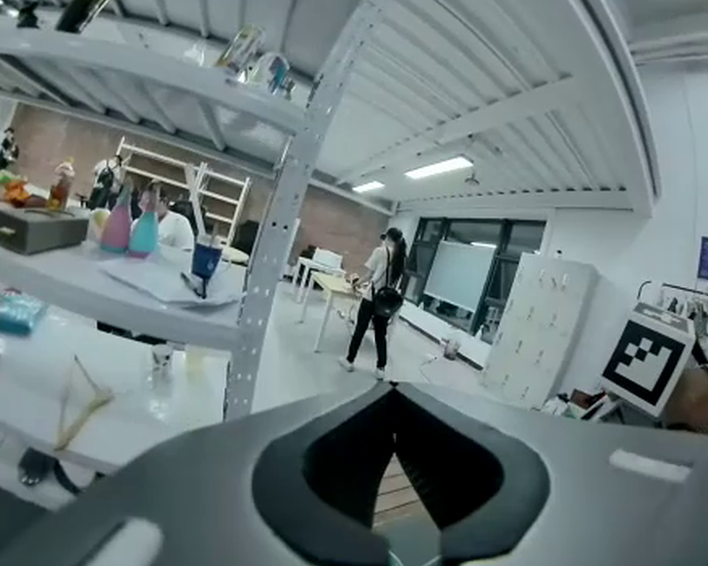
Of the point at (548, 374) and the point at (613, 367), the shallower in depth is the point at (613, 367).
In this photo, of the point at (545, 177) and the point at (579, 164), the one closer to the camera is the point at (579, 164).
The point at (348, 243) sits 5.58 metres from the camera.
